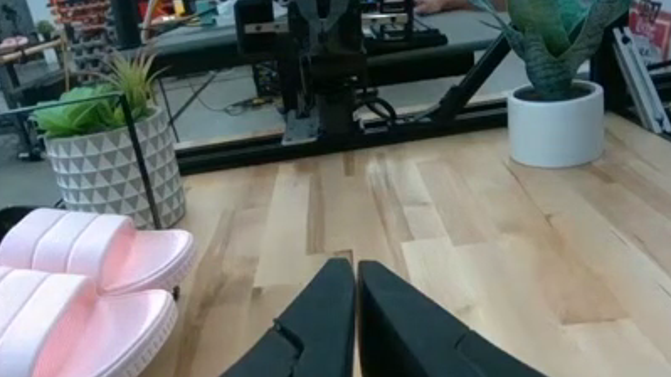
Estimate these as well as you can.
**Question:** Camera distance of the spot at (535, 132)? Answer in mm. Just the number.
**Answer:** 504

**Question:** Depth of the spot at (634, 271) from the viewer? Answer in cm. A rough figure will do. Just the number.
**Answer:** 35

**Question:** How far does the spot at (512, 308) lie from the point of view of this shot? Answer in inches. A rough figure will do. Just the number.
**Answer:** 13

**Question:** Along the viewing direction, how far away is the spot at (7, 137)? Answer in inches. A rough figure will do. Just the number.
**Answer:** 133

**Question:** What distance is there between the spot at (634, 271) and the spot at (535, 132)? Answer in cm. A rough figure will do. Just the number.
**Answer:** 18

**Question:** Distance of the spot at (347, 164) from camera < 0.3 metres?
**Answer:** No.

